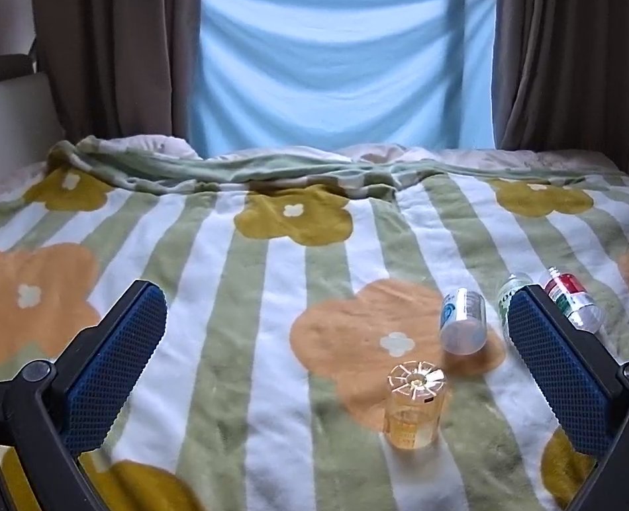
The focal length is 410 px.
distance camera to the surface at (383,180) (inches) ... 36.3
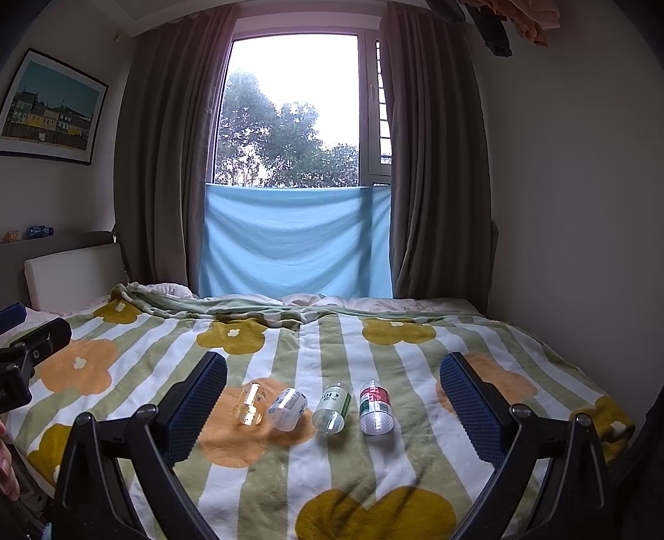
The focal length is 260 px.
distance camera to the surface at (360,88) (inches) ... 46.7
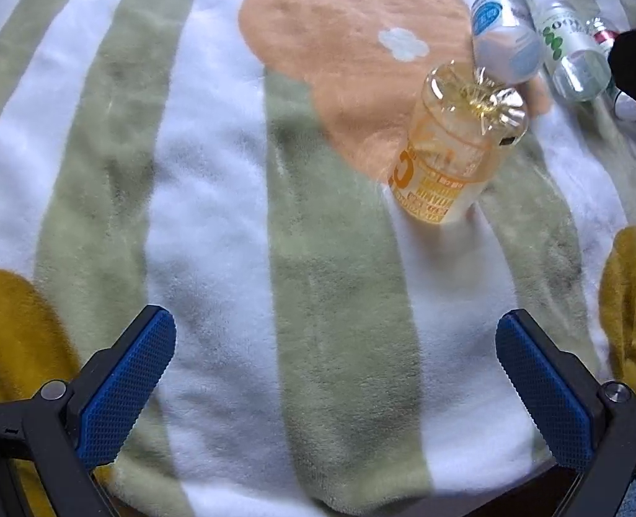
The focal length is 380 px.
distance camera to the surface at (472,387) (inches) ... 7.6
